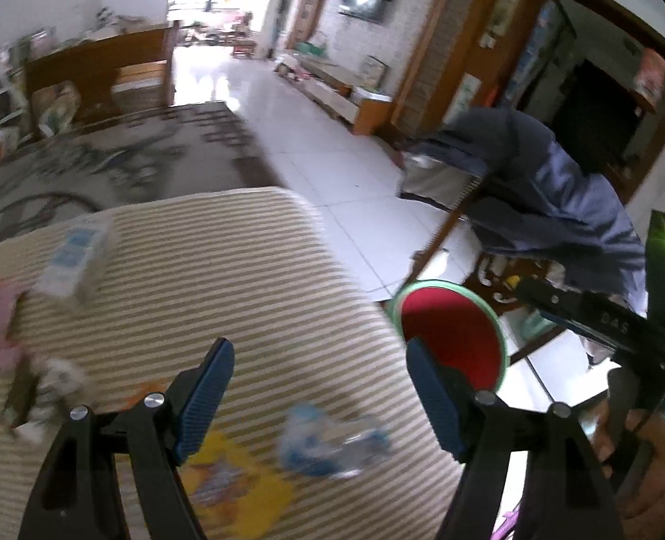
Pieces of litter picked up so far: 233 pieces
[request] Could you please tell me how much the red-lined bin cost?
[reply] Sorry, I can't tell.
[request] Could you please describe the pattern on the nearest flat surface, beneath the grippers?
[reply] It has light and brownish stripes running across it.
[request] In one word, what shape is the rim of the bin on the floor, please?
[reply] Round
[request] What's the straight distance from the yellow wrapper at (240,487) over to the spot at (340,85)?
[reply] approximately 287.8 cm
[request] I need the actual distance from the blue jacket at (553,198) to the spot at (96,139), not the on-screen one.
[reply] approximately 86.4 cm
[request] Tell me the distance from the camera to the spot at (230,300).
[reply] approximately 27.0 cm
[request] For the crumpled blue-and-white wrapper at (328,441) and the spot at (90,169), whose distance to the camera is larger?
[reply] the spot at (90,169)
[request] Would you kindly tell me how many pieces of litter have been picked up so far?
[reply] So far, 233 pieces of litter have been picked up.
